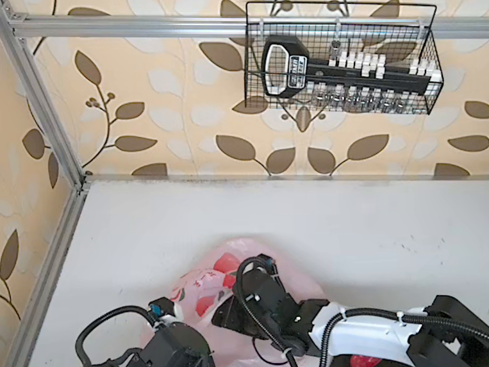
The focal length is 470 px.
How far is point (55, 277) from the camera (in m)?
1.064
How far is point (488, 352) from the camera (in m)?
0.541
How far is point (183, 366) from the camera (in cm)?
55.7
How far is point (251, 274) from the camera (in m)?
0.750
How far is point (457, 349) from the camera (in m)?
0.577
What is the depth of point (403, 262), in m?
1.086
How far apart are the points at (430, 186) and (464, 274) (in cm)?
28.4
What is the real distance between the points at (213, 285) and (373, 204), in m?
0.531
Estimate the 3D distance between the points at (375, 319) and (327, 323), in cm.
6.8
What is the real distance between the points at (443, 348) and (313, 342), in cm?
20.5
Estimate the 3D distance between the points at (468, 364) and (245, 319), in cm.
38.1
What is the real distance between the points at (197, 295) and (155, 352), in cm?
28.8
